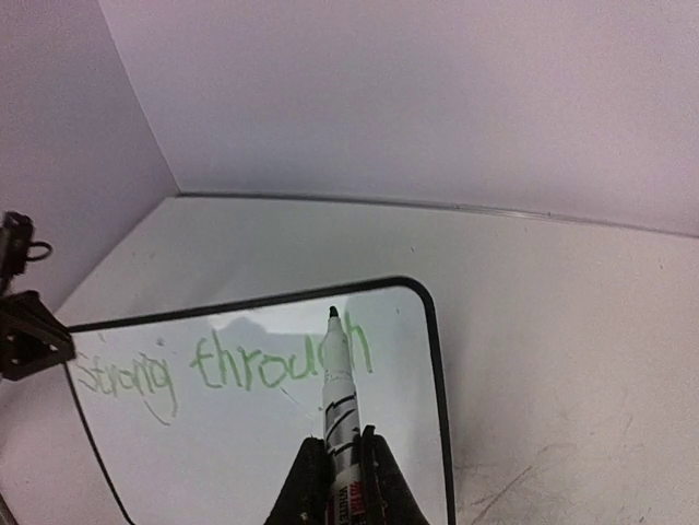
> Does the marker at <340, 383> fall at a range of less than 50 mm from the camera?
no
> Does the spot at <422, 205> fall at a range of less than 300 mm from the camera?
no
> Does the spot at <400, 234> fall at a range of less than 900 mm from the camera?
yes
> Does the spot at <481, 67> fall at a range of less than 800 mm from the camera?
yes
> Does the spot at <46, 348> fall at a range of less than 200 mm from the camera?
no
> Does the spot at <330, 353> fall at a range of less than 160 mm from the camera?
yes
